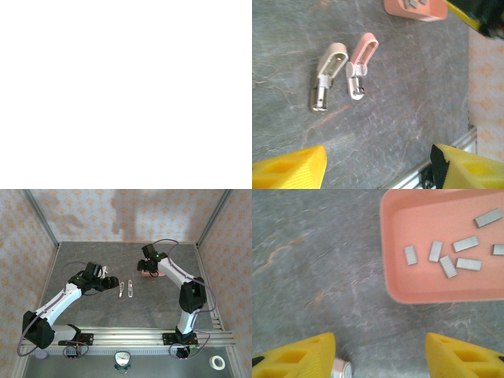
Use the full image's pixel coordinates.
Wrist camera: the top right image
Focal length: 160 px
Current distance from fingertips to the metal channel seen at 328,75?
Around 0.164 m
